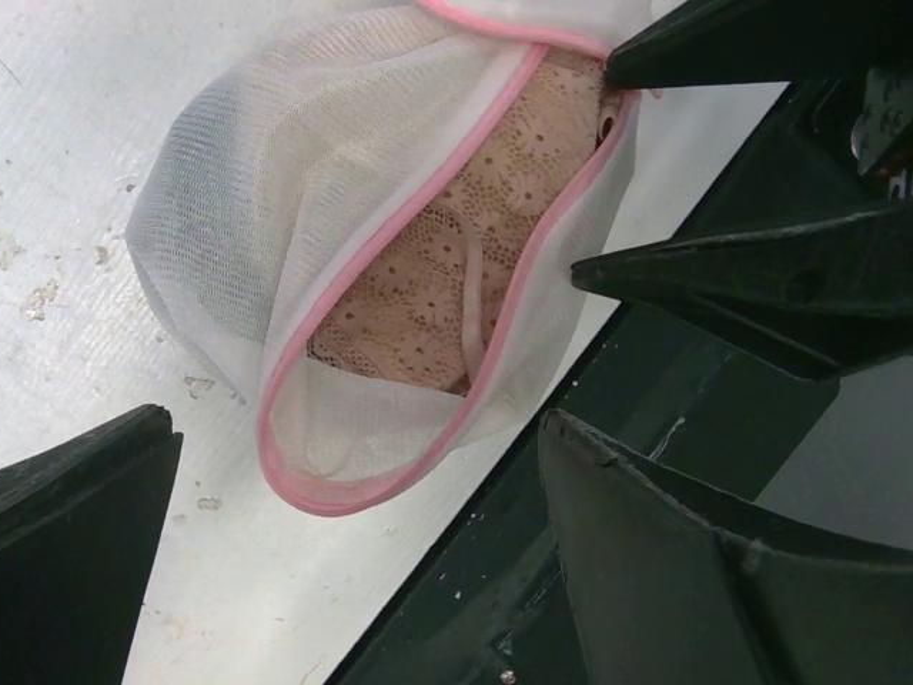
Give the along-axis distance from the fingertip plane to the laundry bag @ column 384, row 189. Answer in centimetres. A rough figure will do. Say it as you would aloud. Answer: Nine centimetres
